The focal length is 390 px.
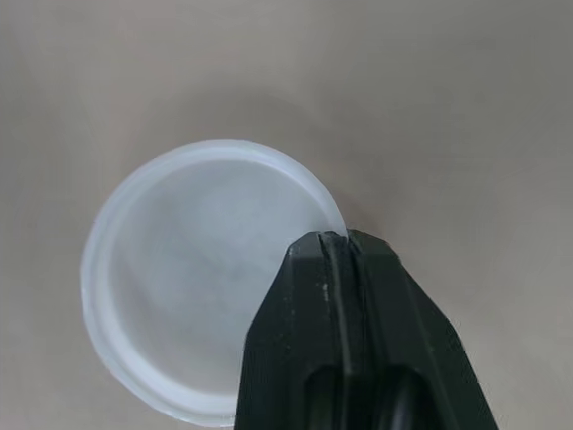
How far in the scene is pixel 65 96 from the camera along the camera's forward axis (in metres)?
0.10

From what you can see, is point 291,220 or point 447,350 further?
point 291,220

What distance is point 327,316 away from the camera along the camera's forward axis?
0.204 feet

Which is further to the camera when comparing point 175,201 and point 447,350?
point 175,201

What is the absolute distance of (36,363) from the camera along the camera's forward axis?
10.6 cm

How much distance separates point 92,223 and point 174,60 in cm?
4.8

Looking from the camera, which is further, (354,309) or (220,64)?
(220,64)

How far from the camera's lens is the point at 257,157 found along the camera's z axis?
94 mm

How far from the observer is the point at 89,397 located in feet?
0.35

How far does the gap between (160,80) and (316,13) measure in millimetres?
43

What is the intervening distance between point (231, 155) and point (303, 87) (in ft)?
0.08

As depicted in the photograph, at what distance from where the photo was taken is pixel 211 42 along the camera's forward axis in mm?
99

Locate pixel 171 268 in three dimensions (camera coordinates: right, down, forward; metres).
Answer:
(-0.030, 0.014, 0.104)

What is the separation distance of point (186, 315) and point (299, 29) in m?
0.08

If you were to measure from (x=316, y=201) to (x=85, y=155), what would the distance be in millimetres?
62

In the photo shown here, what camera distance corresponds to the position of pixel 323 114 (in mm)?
97

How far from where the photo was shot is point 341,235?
0.311 ft

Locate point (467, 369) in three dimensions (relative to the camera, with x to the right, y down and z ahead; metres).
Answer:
(0.028, 0.024, 0.059)

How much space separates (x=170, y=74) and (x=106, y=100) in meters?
0.02

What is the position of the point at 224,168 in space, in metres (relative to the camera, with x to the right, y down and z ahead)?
(-0.015, -0.011, 0.097)

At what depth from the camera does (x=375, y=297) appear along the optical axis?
6.4 centimetres
